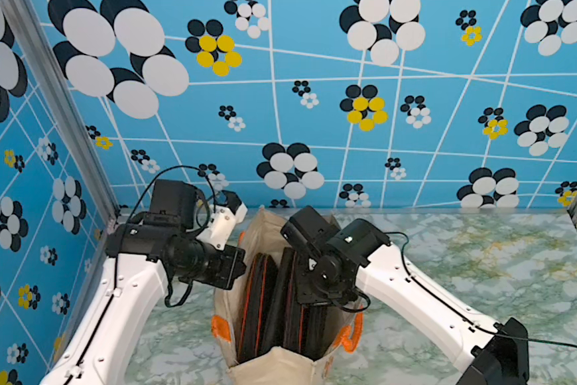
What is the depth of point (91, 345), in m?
0.477
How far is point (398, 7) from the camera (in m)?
0.889
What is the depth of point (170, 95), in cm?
103.1
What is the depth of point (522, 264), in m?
1.124
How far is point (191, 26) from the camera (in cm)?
91.1
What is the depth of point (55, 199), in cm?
101.9
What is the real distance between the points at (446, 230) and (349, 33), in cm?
51.8
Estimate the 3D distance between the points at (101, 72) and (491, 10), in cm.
75.8
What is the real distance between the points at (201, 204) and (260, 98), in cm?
43.6
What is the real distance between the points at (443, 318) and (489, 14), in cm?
62.6
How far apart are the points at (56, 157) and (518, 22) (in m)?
0.961
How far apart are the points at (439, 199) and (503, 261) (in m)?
0.226
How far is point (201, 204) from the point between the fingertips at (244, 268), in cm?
18.3
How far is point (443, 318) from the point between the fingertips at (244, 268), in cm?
37.6
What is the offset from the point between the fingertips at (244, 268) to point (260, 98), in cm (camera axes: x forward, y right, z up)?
19.7, 0.5, 35.4
